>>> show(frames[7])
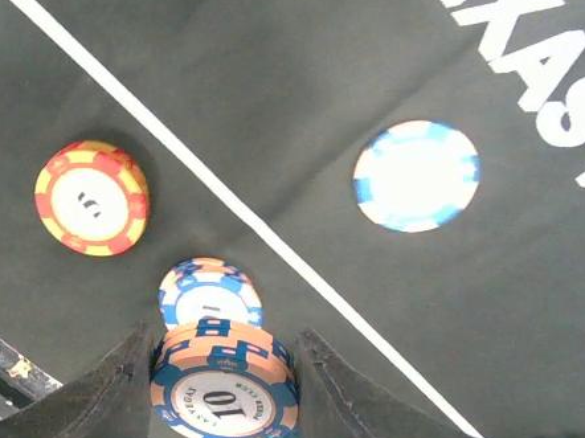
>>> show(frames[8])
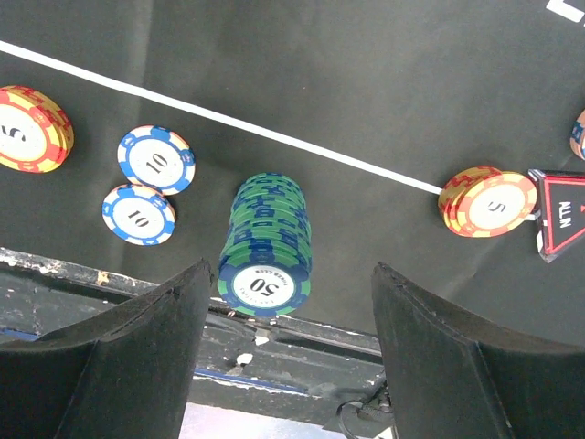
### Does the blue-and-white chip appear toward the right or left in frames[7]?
right

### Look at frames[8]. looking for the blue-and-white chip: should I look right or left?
left

